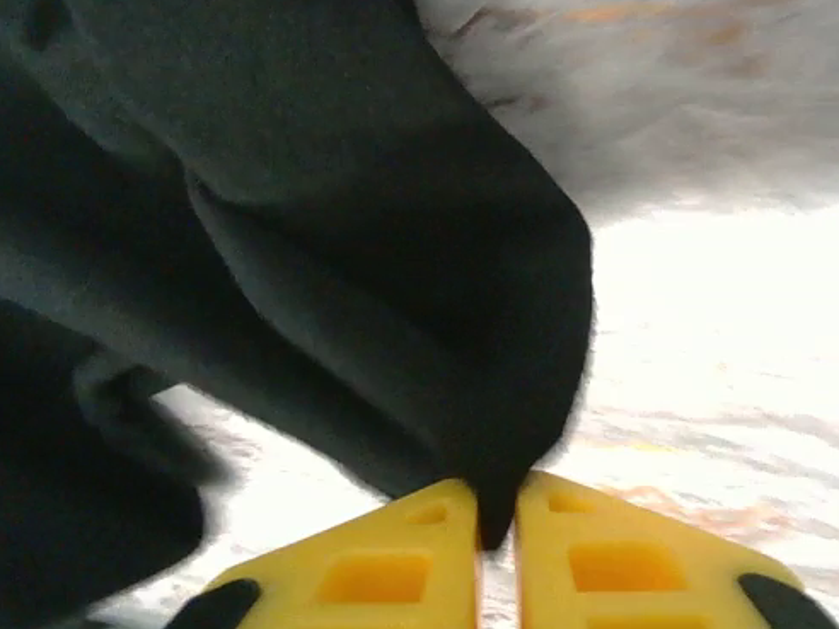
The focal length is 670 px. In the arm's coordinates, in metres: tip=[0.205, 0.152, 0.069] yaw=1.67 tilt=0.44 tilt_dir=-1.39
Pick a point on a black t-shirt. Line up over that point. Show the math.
Black t-shirt: at (198, 152)
Where the gripper would land: (614, 303)
Offset right in the picture ~ -0.073 m
Offset up in the picture ~ 0.034 m
Picture right, in the arm's axes = (cos(yaw), sin(yaw)) = (cos(1.67), sin(1.67)) = (-0.099, 0.995)
Picture up, in the arm's axes = (-sin(yaw), cos(yaw)) = (-0.995, -0.099)
Move = offset right * picture right + offset up * picture up = -0.073 * (-0.099, 0.995) + 0.034 * (-0.995, -0.099) = (-0.027, -0.076) m
Goal = tip + move = (0.205, 0.152) + (-0.027, -0.076) = (0.178, 0.076) m
Length of the move = sqrt((-0.027)**2 + (-0.076)**2) = 0.081 m
Lined up already (within 0.02 m)? 0.081 >= 0.02, so no
